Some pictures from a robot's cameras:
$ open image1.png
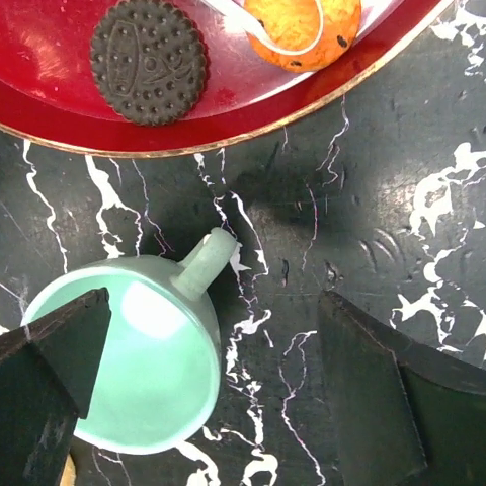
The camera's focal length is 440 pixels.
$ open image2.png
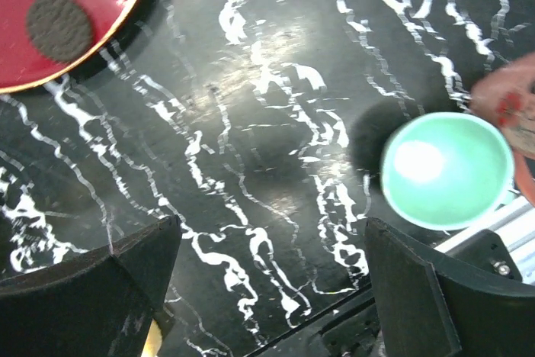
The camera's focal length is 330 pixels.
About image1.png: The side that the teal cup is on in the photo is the left.
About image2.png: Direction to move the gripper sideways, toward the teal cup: right.
